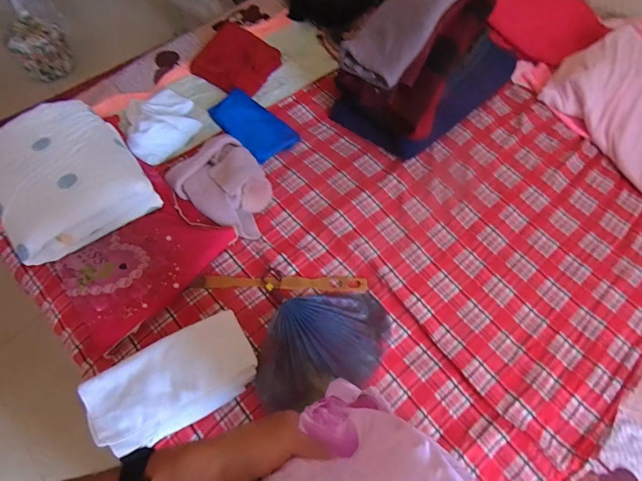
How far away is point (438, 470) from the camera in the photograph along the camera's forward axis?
0.30 m

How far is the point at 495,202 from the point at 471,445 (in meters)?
0.66

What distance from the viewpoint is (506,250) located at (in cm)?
101.8

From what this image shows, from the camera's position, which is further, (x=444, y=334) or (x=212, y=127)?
(x=212, y=127)

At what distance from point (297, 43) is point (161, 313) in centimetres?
107.9

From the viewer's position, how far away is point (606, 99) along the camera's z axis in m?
1.15

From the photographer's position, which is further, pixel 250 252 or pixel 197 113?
pixel 197 113

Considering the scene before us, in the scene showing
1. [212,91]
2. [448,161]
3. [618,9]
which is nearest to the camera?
[448,161]

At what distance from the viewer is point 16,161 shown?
2.991 ft

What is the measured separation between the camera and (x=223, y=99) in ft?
4.01

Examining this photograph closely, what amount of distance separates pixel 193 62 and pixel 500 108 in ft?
3.59

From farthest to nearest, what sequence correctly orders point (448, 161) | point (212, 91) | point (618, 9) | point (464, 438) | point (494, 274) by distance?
point (618, 9)
point (212, 91)
point (448, 161)
point (494, 274)
point (464, 438)

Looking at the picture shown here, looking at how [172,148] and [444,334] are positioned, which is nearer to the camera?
[444,334]

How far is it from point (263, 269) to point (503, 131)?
0.89 metres

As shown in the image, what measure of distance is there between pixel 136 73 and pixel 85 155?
0.53 meters

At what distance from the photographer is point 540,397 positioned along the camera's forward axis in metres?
0.85

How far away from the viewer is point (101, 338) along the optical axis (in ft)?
2.86

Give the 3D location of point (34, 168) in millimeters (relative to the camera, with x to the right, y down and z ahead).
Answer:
(-708, -178, 897)

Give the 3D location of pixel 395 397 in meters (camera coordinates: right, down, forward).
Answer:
(0.176, 0.372, 0.861)

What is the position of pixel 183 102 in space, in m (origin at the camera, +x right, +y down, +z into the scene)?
(-0.467, -0.471, 1.236)

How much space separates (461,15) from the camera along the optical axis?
38.97 inches

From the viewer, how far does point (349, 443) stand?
1.097 ft

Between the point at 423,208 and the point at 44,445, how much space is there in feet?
6.59
